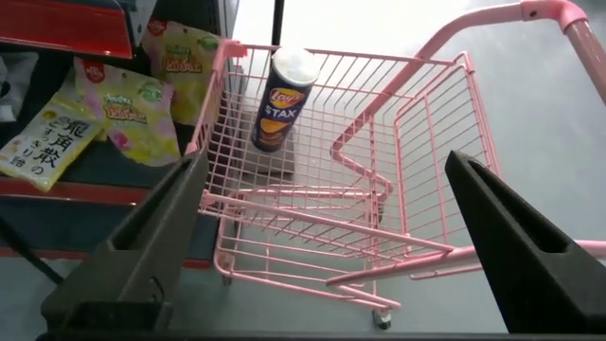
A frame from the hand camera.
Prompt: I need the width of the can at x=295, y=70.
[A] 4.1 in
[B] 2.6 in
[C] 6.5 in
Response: B

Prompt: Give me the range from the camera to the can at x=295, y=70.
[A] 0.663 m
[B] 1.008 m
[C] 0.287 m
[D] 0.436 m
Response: D

